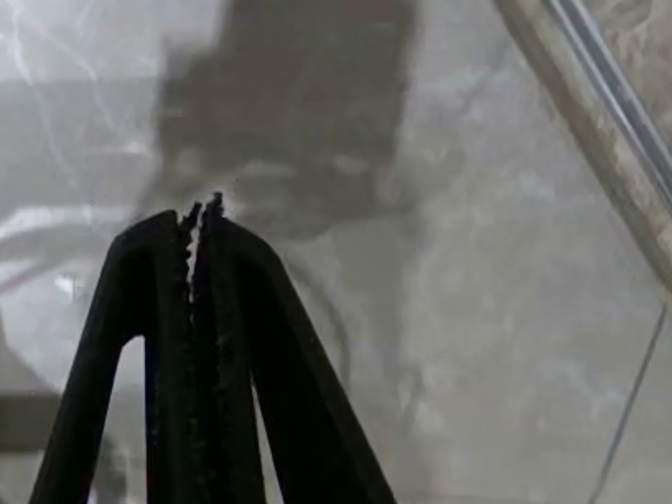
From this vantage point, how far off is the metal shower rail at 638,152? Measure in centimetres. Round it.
~59 centimetres
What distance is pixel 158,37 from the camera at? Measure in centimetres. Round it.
~57 centimetres
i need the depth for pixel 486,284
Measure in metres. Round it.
~0.65 metres
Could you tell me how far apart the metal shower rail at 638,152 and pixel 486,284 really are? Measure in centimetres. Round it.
~11 centimetres
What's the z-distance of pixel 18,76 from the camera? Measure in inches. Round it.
~22 inches
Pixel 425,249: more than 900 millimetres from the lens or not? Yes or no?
no
